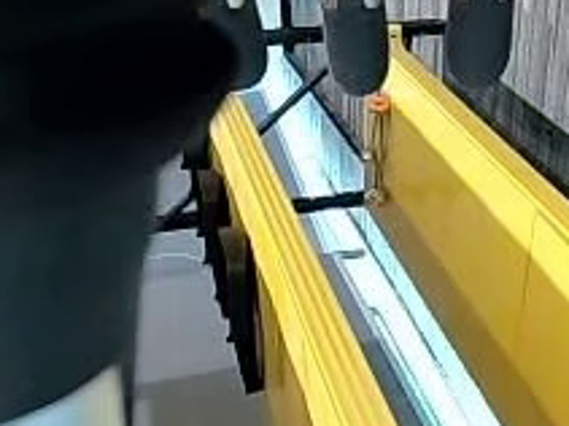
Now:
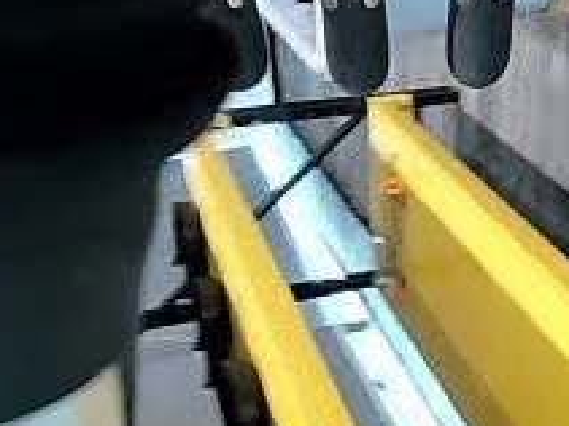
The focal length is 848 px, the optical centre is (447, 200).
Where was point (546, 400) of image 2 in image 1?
[495, 272]
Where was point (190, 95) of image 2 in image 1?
on the gripper
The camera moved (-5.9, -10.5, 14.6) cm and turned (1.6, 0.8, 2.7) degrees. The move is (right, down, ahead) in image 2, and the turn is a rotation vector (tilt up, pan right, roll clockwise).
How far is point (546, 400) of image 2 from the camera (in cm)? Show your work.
Match in image 1: (495, 272)
Lens distortion: small
With the camera's turn undone = (495, 272) rotated by (-1.6, -0.8, -2.7) degrees = (487, 294)
Disparity in y = 294 − 400 = -106 px
Pixels from centre = 294 − 200 = 94 px
Depth = (focal length × move down − pixels from centre × move ahead) / disparity = (848 × (-10.5) − 94 × 14.6) / (-106) = (-8904 − 1372.4) / (-106) = -10276.4 / (-106) = 96.9 cm
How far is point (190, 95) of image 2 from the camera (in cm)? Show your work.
Match in image 1: it moves with the camera, so can't triangulate
Depth by eye ≈ 6.3 cm
